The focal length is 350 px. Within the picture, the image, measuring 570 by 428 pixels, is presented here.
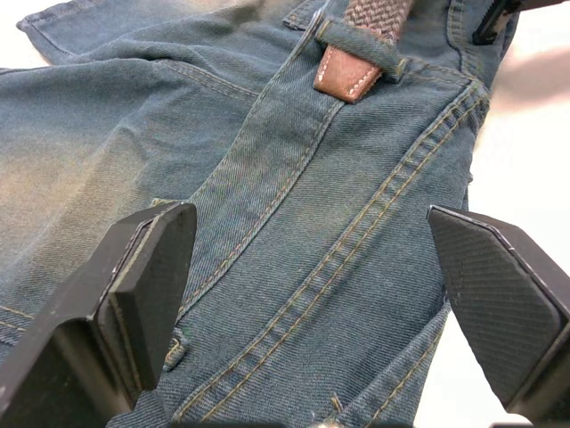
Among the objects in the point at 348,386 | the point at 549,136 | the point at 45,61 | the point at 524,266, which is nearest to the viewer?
the point at 524,266

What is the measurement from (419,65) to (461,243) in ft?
0.579

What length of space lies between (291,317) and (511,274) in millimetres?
112

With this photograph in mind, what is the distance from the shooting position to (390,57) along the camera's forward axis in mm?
214

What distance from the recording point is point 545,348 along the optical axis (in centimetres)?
6.1

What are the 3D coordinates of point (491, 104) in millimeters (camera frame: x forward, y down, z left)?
(238, -74, -141)

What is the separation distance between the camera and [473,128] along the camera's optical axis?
0.211m

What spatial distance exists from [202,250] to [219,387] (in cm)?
7.1

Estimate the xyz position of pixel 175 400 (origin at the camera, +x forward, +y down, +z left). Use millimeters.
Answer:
(151, 81, 47)

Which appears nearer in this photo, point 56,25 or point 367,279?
point 367,279

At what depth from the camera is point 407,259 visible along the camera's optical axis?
17.3cm

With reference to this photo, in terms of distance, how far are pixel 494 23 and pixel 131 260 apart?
0.263 meters

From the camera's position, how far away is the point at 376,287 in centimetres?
16.9

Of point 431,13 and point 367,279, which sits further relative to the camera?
point 431,13

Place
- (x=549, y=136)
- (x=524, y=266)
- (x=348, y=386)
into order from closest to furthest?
(x=524, y=266) → (x=348, y=386) → (x=549, y=136)

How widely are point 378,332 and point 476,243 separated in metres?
0.089

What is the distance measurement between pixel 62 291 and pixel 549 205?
0.221 meters

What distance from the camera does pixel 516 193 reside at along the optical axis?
0.193m

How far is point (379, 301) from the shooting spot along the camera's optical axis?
0.542ft

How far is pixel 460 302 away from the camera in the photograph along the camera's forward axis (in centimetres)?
9.1

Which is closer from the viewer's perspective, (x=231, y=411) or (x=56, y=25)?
(x=231, y=411)

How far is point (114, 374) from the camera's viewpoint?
65 mm

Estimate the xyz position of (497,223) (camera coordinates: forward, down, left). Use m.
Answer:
(0.080, 0.002, -0.049)
